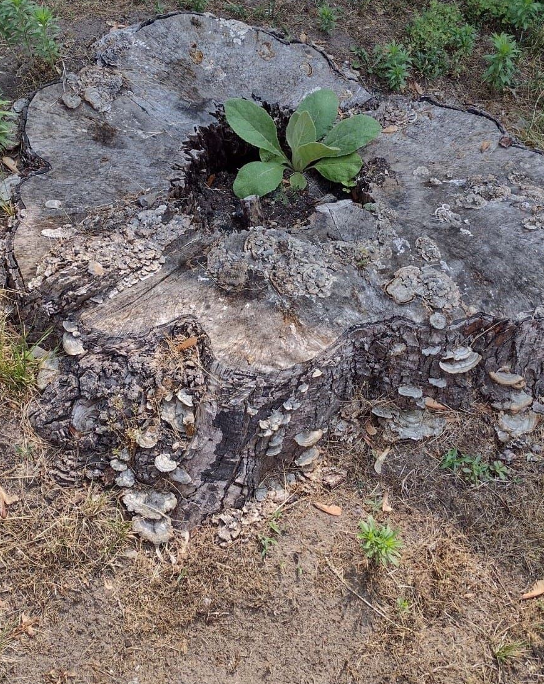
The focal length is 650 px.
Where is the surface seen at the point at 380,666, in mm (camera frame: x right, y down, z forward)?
(348, 1041, 2075)

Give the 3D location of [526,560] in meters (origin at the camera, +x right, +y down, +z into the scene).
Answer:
(0.90, 0.77, 2.28)

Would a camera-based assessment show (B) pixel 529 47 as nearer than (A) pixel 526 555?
No

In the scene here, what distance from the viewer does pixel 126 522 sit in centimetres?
228

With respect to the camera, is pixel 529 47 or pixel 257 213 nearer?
pixel 257 213

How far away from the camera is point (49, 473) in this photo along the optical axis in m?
2.35

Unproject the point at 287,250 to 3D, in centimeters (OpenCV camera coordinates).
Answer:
(6, -33, 237)

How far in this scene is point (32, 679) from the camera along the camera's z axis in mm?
2029

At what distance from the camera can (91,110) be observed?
278 cm

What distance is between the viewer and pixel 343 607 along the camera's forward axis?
219 centimetres

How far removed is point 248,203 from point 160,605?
1.54 m

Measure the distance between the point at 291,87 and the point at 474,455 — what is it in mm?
1833

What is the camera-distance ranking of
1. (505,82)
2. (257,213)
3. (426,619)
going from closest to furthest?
(426,619), (257,213), (505,82)

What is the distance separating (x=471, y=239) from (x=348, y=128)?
721mm

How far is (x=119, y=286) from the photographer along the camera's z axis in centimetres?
234

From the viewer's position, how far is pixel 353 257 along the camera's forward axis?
7.84ft

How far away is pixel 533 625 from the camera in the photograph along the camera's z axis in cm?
214

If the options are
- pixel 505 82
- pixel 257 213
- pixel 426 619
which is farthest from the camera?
pixel 505 82

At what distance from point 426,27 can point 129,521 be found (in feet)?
10.5

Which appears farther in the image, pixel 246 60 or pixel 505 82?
pixel 505 82

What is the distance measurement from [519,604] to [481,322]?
38.3 inches

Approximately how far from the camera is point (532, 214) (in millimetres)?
2518

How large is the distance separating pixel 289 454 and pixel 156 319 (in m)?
0.70
